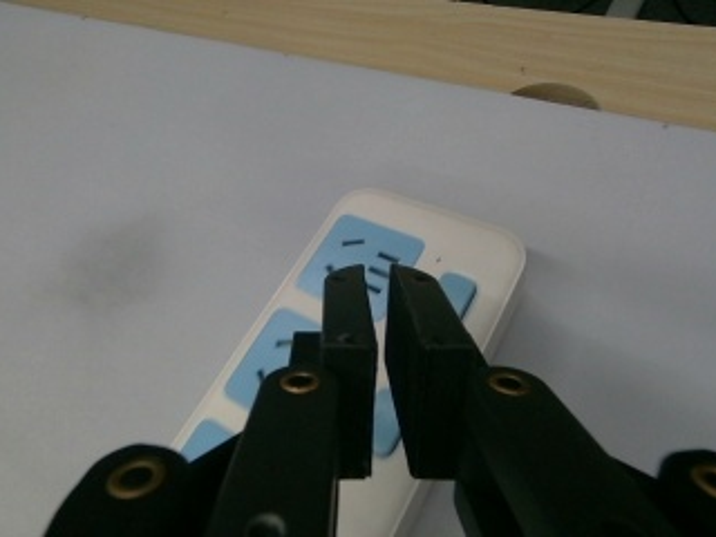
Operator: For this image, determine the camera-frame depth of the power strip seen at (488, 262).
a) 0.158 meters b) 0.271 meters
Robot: a
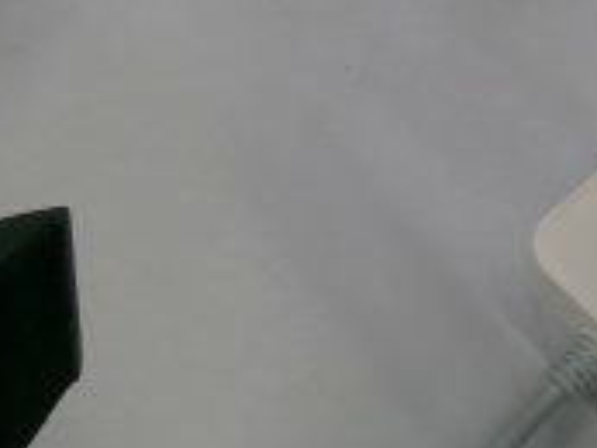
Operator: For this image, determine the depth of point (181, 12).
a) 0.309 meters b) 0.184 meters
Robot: a
